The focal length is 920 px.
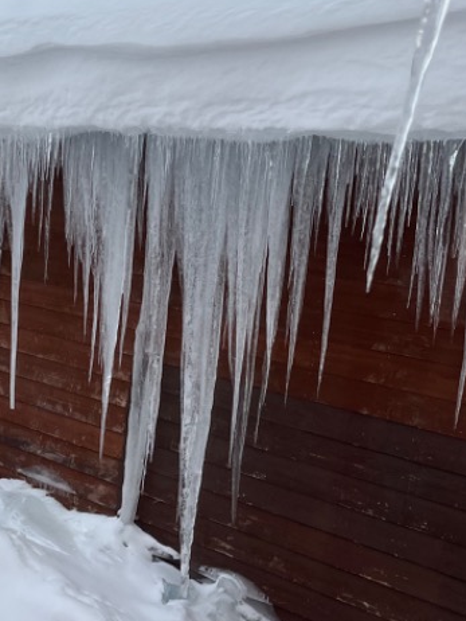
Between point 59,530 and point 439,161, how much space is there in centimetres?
280

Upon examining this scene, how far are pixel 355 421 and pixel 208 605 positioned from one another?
119cm

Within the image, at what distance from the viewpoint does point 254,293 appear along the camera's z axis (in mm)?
4067

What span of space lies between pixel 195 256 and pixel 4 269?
1.88 metres

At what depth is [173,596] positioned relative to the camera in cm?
456

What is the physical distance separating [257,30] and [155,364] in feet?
6.89

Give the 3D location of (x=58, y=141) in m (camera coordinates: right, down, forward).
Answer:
(-0.81, -0.78, 4.25)

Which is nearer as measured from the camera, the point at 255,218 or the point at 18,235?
the point at 255,218

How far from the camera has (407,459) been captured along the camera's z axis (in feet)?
13.6

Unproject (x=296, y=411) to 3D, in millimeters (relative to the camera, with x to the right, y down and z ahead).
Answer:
(297, 491, 4466)

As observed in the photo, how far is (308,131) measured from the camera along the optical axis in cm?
306

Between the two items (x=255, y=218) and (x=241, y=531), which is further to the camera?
(x=241, y=531)

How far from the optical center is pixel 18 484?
535cm

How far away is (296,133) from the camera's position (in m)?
3.11

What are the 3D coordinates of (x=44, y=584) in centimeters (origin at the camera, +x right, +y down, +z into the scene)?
(-84, 122, 397)

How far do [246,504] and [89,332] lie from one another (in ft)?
4.37

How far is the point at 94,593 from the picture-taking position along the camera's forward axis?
4.18 meters

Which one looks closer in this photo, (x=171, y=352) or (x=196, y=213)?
(x=196, y=213)

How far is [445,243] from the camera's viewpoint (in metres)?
3.81

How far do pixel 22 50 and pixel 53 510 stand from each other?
257 centimetres

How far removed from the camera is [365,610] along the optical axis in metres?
4.25
